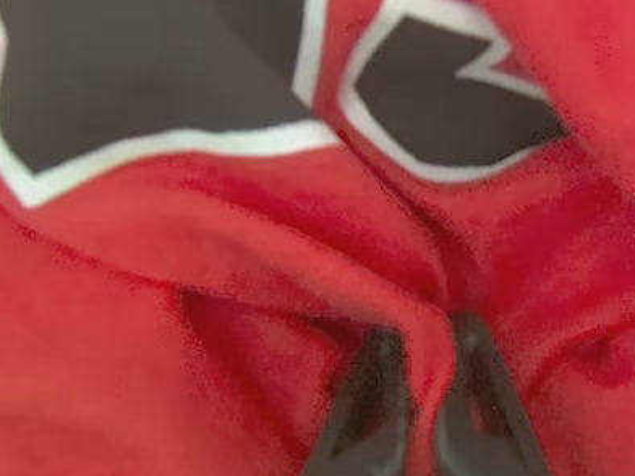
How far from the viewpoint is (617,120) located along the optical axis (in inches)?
3.03

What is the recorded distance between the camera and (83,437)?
3.45 inches

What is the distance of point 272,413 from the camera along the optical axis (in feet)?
0.301

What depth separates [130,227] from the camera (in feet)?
0.298

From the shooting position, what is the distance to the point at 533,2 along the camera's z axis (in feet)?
0.269

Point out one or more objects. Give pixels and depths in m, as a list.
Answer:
- garment (512, 107): 0.092 m

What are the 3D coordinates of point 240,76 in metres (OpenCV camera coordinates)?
(-0.008, -0.017, 0.089)

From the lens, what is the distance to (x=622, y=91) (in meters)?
0.077

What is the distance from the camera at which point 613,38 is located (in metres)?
0.078

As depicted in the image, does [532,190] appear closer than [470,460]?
No

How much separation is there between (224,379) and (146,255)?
0.055 feet

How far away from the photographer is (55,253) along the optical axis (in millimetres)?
97

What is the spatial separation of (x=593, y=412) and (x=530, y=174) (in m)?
0.030

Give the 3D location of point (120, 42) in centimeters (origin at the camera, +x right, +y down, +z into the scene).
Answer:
(-2.1, -2.1, 9.1)

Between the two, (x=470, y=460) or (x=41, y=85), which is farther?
(x=41, y=85)

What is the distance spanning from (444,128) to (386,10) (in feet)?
0.049

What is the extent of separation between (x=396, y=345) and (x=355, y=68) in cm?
3.2

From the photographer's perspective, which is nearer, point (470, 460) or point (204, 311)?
point (470, 460)
